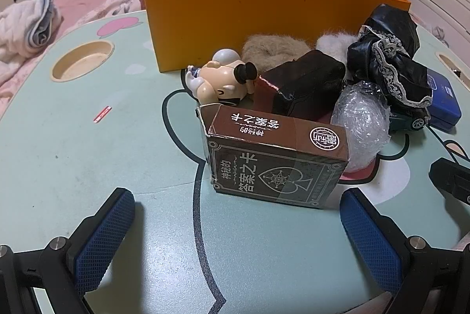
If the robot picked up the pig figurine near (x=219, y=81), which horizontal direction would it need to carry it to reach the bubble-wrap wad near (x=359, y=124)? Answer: right
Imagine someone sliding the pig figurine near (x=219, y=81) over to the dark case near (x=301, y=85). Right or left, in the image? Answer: right
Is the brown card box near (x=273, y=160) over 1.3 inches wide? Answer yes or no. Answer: yes
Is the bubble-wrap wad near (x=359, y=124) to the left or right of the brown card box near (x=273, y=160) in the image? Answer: right
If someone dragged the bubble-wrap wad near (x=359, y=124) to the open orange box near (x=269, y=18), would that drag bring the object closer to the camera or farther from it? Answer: farther
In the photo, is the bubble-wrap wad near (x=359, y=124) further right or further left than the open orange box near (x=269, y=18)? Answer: right
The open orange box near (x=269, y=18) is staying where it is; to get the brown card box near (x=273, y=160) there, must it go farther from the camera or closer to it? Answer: farther
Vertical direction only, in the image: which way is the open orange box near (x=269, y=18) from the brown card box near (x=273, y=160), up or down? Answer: up
